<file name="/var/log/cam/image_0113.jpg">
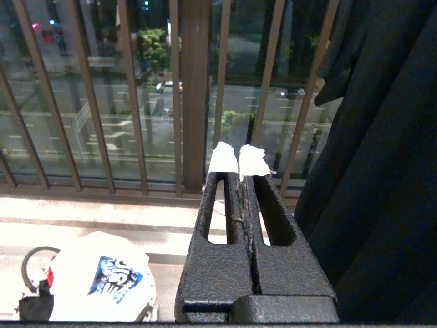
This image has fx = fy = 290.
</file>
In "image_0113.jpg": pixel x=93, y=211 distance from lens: 1.114 meters
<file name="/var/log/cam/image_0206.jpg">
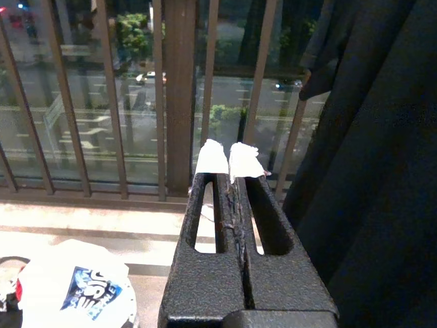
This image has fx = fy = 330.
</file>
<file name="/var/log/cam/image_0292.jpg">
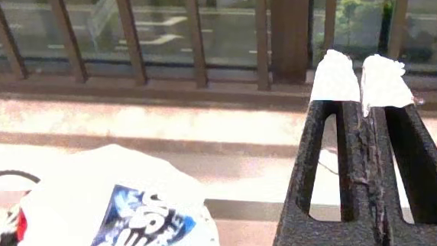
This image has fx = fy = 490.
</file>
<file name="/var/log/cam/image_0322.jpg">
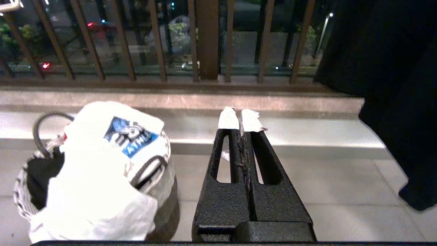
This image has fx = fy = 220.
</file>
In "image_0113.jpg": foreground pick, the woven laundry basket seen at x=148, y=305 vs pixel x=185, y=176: the woven laundry basket seen at x=148, y=305
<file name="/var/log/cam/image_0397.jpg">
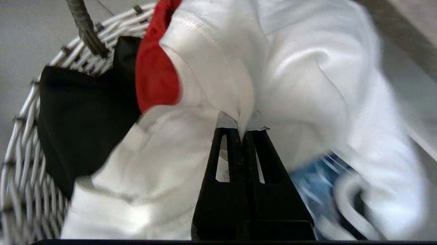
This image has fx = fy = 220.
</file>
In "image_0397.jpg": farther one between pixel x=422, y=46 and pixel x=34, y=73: pixel x=34, y=73
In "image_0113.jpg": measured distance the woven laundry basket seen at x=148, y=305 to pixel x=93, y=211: 0.479 meters
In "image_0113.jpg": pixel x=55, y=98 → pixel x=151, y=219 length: 0.527 meters
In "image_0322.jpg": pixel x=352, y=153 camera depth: 0.993 meters
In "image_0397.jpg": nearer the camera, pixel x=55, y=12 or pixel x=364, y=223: pixel x=364, y=223
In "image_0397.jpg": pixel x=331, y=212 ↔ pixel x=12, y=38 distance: 0.747 meters
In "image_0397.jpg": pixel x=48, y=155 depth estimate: 0.221 meters
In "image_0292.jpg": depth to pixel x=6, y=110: 1.156 meters
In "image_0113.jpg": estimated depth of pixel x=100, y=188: 1.134 meters
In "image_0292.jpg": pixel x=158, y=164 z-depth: 0.890 meters
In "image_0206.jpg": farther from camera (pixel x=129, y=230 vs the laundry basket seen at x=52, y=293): pixel x=129, y=230
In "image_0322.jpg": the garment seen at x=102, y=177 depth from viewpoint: 0.461 meters
